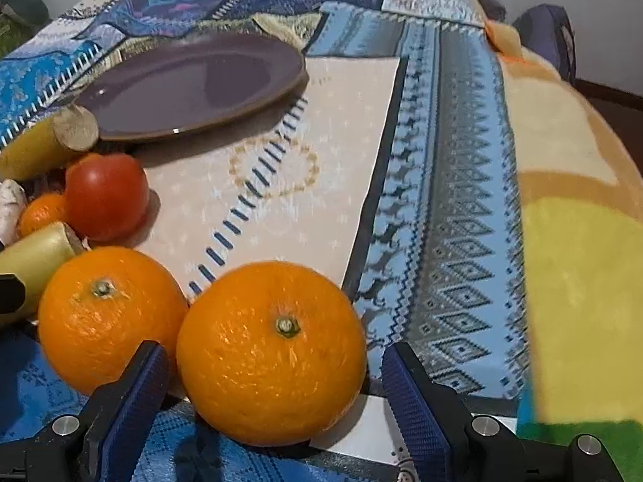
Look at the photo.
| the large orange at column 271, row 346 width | 5.8 cm |
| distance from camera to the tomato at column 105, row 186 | 17.8 cm |
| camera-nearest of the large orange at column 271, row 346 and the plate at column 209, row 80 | The large orange |
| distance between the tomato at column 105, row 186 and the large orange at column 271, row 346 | 12.7 cm |
